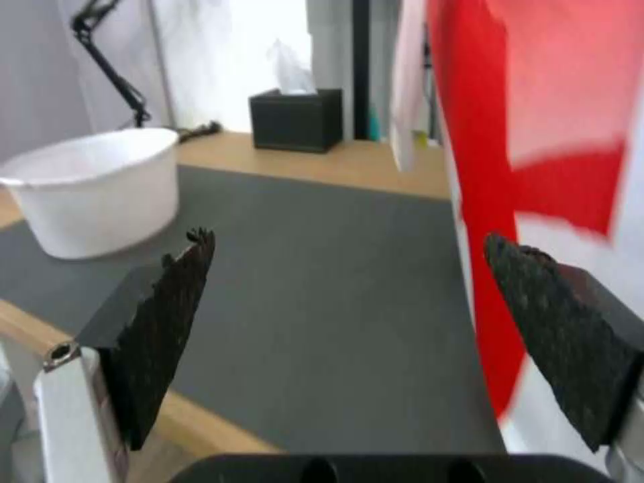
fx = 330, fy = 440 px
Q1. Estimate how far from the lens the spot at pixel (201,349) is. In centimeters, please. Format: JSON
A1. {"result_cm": 31.2}

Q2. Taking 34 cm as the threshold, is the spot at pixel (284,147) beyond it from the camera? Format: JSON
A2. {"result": true}

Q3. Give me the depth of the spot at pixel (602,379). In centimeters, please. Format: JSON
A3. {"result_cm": 7.5}

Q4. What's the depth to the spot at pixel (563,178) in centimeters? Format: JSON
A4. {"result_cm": 14.2}

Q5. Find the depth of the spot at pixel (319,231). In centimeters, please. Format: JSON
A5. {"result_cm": 47.0}

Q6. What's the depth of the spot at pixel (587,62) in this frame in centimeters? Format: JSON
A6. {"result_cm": 12.7}

